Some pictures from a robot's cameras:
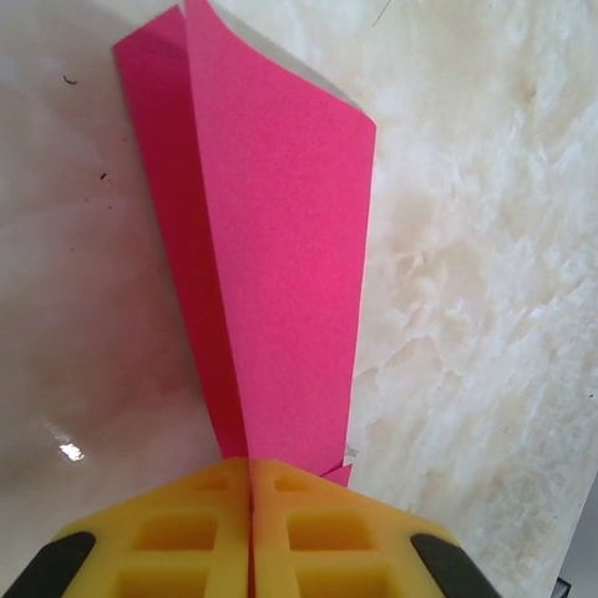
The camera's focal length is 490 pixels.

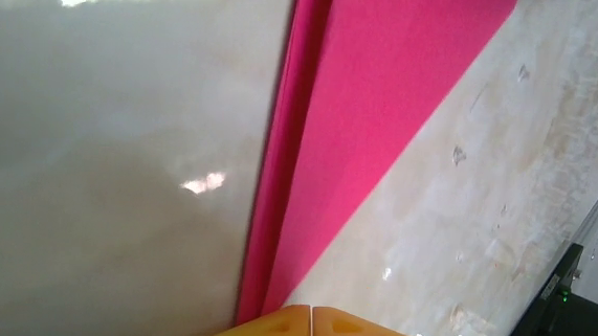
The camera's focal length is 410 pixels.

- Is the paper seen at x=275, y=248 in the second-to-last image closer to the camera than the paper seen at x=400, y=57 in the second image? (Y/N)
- N.
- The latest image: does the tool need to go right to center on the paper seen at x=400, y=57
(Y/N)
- Y.
